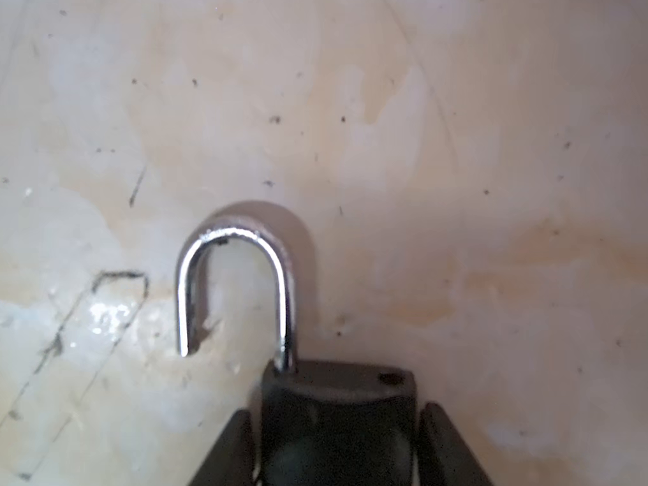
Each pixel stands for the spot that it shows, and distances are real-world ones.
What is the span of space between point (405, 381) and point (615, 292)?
4.9 cm

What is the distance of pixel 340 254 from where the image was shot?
94 mm

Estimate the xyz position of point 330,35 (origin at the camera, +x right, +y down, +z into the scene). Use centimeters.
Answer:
(0.1, -4.0, 8.4)

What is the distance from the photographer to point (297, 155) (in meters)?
0.089

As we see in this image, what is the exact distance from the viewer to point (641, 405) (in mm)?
100

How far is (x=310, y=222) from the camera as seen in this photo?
0.092m

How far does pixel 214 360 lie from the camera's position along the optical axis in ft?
0.328

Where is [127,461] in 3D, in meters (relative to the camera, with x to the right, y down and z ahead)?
(-0.045, 0.047, 0.106)

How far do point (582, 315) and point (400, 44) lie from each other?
68 mm

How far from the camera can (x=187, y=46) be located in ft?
0.279

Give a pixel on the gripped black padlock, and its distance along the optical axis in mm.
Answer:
(335,442), 88 mm

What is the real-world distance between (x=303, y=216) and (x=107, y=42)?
0.173 ft

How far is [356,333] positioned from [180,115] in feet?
0.190

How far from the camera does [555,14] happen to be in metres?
0.082

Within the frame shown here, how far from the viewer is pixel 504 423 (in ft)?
0.332
